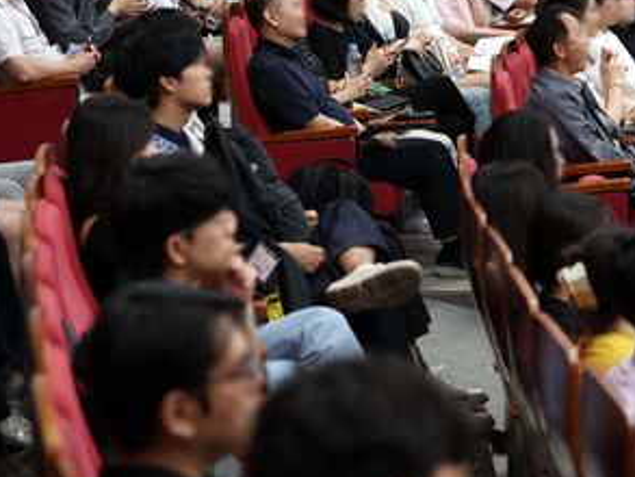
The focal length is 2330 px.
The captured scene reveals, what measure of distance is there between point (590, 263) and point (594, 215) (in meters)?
0.71

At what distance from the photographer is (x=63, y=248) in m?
3.95

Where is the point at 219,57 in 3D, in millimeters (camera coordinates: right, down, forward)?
(-314, -582, 7481)

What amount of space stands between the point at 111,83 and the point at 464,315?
133cm

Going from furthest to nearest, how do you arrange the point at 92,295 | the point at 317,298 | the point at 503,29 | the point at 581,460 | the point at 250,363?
the point at 503,29 > the point at 317,298 > the point at 92,295 > the point at 581,460 > the point at 250,363

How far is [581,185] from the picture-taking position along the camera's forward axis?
600cm

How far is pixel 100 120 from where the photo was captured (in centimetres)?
438

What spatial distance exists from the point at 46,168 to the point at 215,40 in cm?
356

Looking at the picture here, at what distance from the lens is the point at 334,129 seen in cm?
624

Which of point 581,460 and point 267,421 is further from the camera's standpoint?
point 581,460

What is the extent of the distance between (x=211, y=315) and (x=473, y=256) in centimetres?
224

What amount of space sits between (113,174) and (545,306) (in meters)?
0.85

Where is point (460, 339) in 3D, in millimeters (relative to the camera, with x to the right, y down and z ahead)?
(365, 257, 5949)

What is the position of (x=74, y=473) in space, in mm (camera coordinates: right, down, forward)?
(-251, 243, 2423)

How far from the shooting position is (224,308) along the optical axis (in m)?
2.74

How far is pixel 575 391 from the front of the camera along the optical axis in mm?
3447

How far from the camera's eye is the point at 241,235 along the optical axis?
4.98 meters

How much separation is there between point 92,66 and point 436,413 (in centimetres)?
466

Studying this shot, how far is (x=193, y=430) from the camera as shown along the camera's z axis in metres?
2.66

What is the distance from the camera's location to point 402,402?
7.01ft

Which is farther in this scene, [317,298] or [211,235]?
[317,298]

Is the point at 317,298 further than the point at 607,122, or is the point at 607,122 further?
the point at 607,122

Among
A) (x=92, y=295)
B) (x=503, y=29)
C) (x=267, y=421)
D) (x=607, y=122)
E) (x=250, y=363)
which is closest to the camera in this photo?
(x=267, y=421)
